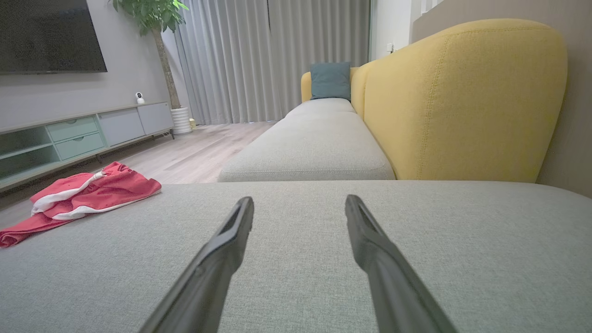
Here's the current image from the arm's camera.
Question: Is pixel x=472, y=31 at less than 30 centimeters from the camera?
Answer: no

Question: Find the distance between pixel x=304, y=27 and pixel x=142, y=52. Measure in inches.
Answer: Around 88.5 inches, point to point.

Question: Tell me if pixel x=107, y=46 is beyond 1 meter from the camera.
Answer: yes

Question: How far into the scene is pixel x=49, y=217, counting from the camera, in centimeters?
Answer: Roughly 43.3 centimeters from the viewpoint.

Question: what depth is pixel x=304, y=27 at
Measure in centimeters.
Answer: Maybe 328.1 centimeters.

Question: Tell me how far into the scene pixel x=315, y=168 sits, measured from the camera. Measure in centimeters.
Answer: Approximately 67.4 centimeters.

